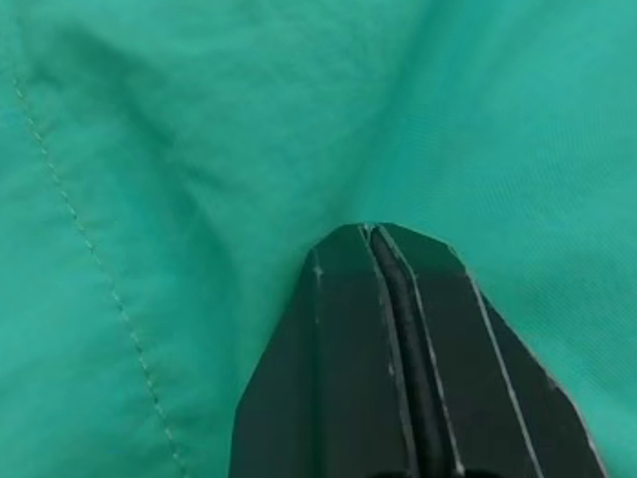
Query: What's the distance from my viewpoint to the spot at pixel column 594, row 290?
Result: 100 mm
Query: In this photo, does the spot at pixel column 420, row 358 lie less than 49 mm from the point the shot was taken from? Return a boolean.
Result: false
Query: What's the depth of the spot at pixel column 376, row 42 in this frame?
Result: 90 mm
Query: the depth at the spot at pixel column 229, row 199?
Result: 88 mm
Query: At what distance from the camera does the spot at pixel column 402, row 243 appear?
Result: 84 mm
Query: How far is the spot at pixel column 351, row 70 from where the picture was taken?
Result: 88 mm
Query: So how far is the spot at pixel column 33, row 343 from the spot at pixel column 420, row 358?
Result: 47 mm
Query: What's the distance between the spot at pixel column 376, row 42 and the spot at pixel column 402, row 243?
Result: 26 mm
